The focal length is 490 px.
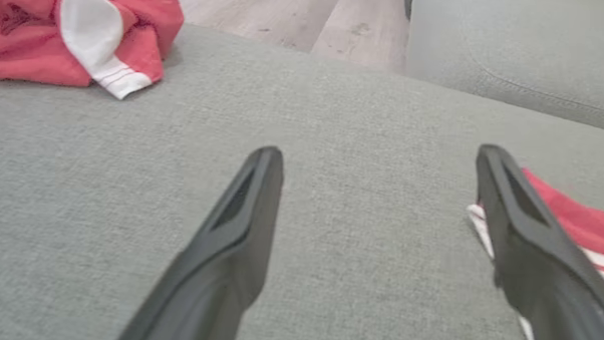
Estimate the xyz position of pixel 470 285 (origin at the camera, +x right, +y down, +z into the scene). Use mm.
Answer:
(79, 54, 226)

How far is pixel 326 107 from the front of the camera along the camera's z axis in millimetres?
343

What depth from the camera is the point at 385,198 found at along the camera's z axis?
10.51 inches

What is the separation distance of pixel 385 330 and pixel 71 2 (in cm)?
26.7

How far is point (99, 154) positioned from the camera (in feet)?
0.877

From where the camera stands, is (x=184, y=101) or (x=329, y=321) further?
(x=184, y=101)

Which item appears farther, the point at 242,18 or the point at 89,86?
the point at 242,18

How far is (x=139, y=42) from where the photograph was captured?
0.335 metres

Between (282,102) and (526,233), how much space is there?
270 millimetres

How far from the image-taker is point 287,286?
0.215m

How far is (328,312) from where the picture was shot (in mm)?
207

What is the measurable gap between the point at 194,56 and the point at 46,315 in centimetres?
23.5

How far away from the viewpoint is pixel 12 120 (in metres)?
0.283

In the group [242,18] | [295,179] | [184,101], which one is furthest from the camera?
[242,18]

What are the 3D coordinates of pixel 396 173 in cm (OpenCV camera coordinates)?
(5.6, 0.2, 28.7)

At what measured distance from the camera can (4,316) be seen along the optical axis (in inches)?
7.61

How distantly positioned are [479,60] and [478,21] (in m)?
0.141
